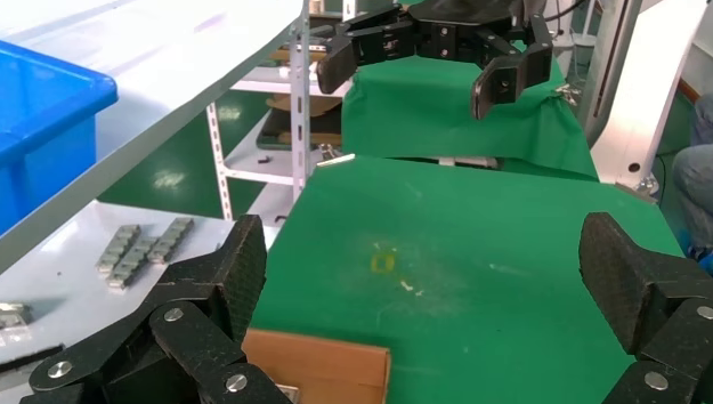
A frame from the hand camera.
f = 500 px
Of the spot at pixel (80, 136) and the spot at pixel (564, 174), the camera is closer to the spot at pixel (80, 136).
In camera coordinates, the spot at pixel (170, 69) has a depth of 557 mm.
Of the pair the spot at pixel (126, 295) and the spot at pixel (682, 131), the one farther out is the spot at pixel (682, 131).
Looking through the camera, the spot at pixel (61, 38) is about 579 mm away.
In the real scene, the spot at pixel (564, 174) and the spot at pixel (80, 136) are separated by 1308 mm, point to point.
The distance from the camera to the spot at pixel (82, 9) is 661 mm.
